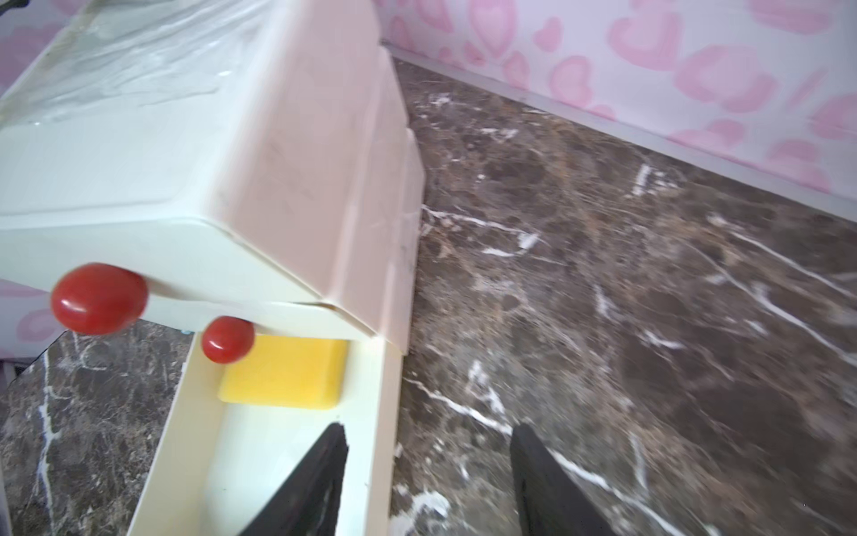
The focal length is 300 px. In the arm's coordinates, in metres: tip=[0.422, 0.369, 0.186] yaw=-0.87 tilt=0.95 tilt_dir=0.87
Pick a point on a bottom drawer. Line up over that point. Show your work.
Bottom drawer: at (230, 449)
Spot straight below the gripper: (475, 436)
Gap right in the picture ≈ -0.237 m
Gap up in the picture ≈ -0.013 m
Picture right, in the arm's axes = (cos(yaw), sin(yaw)) = (cos(-0.87), sin(-0.87)) = (0.645, -0.764)
Picture up, in the arm's axes = (-sin(yaw), cos(yaw)) = (0.764, 0.645)
Move = gap right × picture right + gap up × picture up = -0.237 × (0.645, -0.764) + (-0.013) × (0.764, 0.645) = (-0.163, 0.173) m
Goal = tip + move = (0.422, 0.369) + (-0.163, 0.173) = (0.259, 0.542) m
Distance to move = √((-0.163)² + 0.173²) = 0.238 m
Lined up already (within 0.02 m)? 0.238 ≥ 0.02, so no
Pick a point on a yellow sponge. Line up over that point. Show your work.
Yellow sponge: at (290, 371)
Spot straight below the gripper: (475, 436)
Gap right in the picture ≈ -0.161 m
Gap up in the picture ≈ 0.048 m
Picture right, in the arm's axes = (cos(yaw), sin(yaw)) = (cos(-0.87), sin(-0.87)) = (0.645, -0.764)
Picture up, in the arm's axes = (-sin(yaw), cos(yaw)) = (0.764, 0.645)
Move = gap right × picture right + gap up × picture up = -0.161 × (0.645, -0.764) + 0.048 × (0.764, 0.645) = (-0.067, 0.154) m
Goal = tip + move = (0.422, 0.369) + (-0.067, 0.154) = (0.355, 0.523) m
Distance to move = √((-0.067)² + 0.154²) = 0.168 m
Lined up already (within 0.02 m)? 0.168 ≥ 0.02, so no
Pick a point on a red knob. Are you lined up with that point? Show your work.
Red knob: at (99, 296)
Spot straight below the gripper: (475, 436)
Gap right in the picture ≈ -0.143 m
Gap up in the picture ≈ 0.050 m
Picture right, in the arm's axes = (cos(yaw), sin(yaw)) = (cos(-0.87), sin(-0.87)) = (0.645, -0.764)
Picture up, in the arm's axes = (-sin(yaw), cos(yaw)) = (0.764, 0.645)
Move = gap right × picture right + gap up × picture up = -0.143 × (0.645, -0.764) + 0.050 × (0.764, 0.645) = (-0.054, 0.142) m
Goal = tip + move = (0.422, 0.369) + (-0.054, 0.142) = (0.368, 0.511) m
Distance to move = √((-0.054)² + 0.142²) = 0.152 m
Lined up (within 0.02 m)? 0.152 ≥ 0.02, so no
